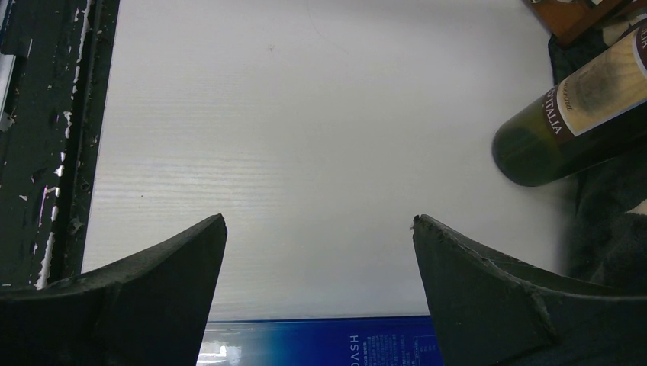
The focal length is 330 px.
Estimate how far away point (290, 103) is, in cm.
31.5
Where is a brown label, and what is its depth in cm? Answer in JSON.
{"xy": [603, 91], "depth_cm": 23.0}
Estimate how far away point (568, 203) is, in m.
0.338
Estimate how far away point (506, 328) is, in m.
0.075
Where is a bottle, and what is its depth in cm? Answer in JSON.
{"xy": [583, 123], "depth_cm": 24.7}
